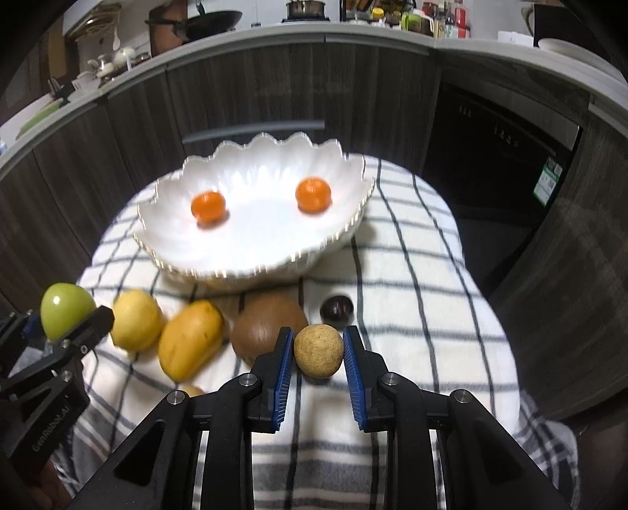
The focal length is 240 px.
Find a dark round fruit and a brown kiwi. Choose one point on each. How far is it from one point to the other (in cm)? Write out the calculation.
Dark round fruit: at (336, 310), depth ~ 20.3 cm
Brown kiwi: at (269, 330), depth ~ 16.4 cm
Offset across the image ~ 5.1 cm
Depth offset = 20.3 - 16.4 = 3.9 cm
Distance = sqrt(offset across the image**2 + depth offset**2) = sqrt(5.1**2 + 3.9**2) = 6.4 cm
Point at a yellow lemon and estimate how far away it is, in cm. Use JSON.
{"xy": [136, 320], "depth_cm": 16.6}
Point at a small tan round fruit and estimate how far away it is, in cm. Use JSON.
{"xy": [319, 350], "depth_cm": 10.8}
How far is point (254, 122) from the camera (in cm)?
76.6
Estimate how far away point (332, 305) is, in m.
0.205
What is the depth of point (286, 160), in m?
0.352
